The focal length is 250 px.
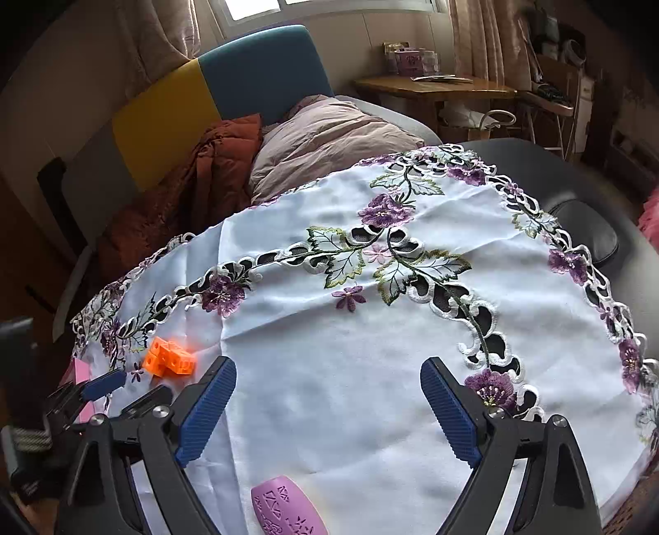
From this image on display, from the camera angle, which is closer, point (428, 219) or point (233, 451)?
point (233, 451)

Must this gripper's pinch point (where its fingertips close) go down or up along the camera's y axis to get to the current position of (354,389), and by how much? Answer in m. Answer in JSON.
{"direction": "down", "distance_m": 0.040}

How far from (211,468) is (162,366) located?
122 millimetres

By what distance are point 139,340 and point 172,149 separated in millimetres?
695

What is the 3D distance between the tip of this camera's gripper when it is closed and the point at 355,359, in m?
0.072

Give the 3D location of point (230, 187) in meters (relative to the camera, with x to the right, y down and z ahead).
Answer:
(-0.212, -0.219, 0.493)

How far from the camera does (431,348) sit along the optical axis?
18.3cm

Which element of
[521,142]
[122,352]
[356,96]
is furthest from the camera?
[356,96]

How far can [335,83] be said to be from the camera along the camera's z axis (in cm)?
83.9

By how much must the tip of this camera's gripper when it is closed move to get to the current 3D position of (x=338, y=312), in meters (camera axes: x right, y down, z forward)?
(0.008, -0.015, 0.093)

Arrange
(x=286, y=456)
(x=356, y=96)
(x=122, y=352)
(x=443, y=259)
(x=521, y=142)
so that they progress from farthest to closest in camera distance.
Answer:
(x=356, y=96)
(x=521, y=142)
(x=122, y=352)
(x=443, y=259)
(x=286, y=456)

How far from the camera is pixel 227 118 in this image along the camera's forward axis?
0.627 metres

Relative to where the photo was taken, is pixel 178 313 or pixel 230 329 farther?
pixel 178 313

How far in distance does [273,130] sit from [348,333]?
2.067ft

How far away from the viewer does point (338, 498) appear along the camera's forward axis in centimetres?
13.1

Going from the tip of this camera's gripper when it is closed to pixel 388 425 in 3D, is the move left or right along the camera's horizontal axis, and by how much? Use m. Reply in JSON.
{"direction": "right", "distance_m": 0.042}

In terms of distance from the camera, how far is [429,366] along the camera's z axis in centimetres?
10.2

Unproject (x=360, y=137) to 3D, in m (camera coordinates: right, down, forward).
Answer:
(0.062, -0.288, 0.419)

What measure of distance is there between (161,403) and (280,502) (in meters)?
0.115

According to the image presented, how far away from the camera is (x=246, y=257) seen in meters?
0.289

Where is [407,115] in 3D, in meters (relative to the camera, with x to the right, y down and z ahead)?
(0.269, -0.589, 0.683)

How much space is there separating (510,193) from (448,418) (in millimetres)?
323

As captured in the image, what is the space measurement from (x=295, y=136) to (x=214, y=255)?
13.14 inches

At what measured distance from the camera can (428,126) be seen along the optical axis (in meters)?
0.689

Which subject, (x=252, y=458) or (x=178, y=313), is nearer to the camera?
(x=252, y=458)

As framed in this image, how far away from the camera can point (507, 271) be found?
19.9cm

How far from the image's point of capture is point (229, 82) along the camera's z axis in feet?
1.824
